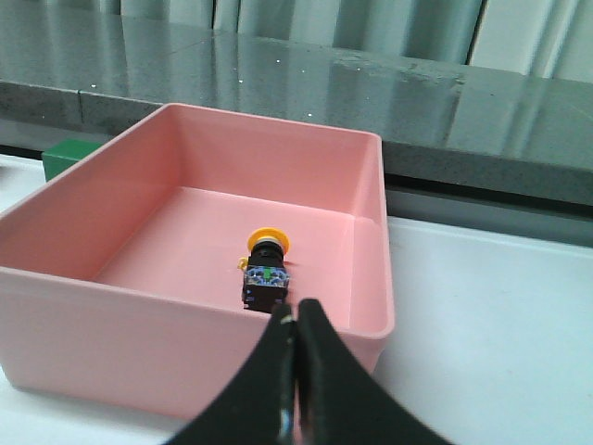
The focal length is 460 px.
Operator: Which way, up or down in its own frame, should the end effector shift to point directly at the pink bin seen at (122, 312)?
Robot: down
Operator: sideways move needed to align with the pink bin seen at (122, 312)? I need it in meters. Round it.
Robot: 0.09 m left
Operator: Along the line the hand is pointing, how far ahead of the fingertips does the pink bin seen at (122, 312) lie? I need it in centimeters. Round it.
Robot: ~10 cm
